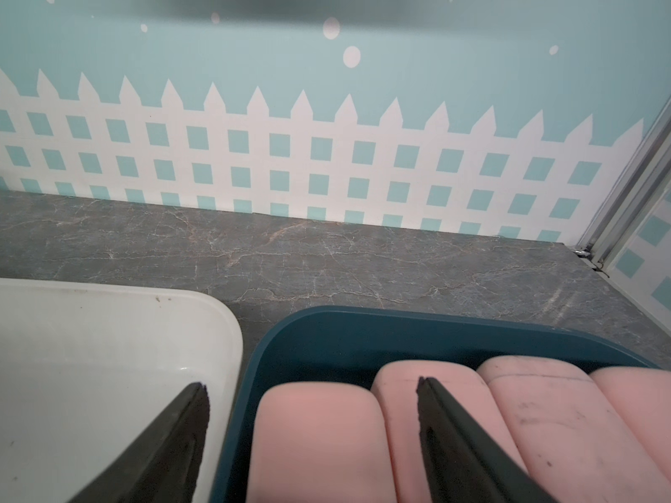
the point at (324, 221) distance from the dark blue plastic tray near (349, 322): 23.7 centimetres.
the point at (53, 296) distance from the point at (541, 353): 33.9 centimetres.
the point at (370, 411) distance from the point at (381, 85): 35.5 centimetres.
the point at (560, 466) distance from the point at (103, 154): 57.0 centimetres.
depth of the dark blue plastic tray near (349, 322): 19.1 centimetres.
